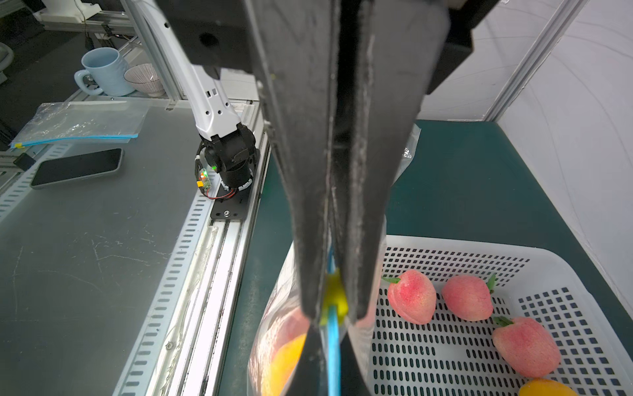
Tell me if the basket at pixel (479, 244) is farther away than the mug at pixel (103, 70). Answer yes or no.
no

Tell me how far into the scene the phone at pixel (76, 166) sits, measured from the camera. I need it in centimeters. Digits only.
51.3

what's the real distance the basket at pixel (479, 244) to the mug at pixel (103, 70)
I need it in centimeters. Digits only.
99.3

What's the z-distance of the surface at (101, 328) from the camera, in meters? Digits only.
0.345

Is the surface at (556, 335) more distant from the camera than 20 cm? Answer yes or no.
yes

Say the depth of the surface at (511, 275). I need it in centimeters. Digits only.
38.6

